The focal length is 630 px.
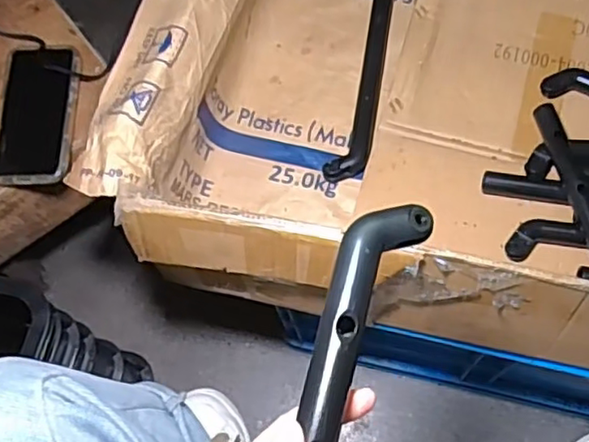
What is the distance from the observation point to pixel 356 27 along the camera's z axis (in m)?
0.758

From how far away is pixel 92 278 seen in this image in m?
0.912

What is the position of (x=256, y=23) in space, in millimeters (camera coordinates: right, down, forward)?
(-39, -221, 752)

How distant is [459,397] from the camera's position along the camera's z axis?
796 mm

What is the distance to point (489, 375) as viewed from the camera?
752mm

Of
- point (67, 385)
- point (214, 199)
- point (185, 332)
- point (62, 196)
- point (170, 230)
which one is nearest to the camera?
point (67, 385)

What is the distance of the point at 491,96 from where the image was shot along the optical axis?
2.285ft

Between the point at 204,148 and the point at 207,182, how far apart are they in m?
0.035

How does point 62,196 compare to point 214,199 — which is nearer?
point 214,199

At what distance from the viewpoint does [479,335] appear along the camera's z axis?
1.924ft

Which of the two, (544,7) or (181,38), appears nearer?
(181,38)

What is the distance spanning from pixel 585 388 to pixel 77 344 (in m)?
0.585

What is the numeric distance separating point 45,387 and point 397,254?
27.2 centimetres

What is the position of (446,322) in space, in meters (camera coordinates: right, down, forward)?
(0.144, 0.096, 0.584)

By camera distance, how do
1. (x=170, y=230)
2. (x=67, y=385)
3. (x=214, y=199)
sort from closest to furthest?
1. (x=67, y=385)
2. (x=170, y=230)
3. (x=214, y=199)

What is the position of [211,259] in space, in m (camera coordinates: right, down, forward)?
(-0.070, 0.034, 0.558)

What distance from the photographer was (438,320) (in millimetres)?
585

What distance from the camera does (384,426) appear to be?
2.618 ft

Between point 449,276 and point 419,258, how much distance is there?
3.8 centimetres

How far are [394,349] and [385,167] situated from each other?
0.256m

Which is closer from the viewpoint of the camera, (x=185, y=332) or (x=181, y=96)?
(x=181, y=96)

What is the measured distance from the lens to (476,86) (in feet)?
2.301

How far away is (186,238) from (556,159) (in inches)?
14.70
